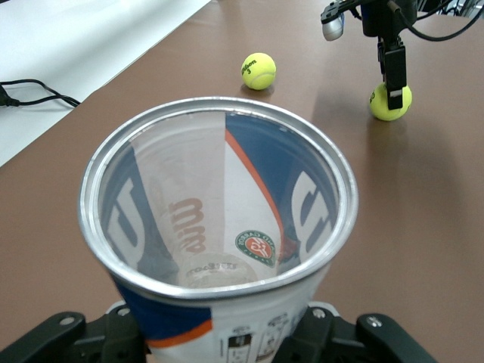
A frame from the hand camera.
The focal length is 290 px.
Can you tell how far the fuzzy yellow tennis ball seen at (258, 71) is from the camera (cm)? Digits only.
54.1
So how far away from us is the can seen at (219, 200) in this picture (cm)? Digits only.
14.0
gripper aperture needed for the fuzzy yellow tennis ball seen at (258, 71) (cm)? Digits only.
6.4
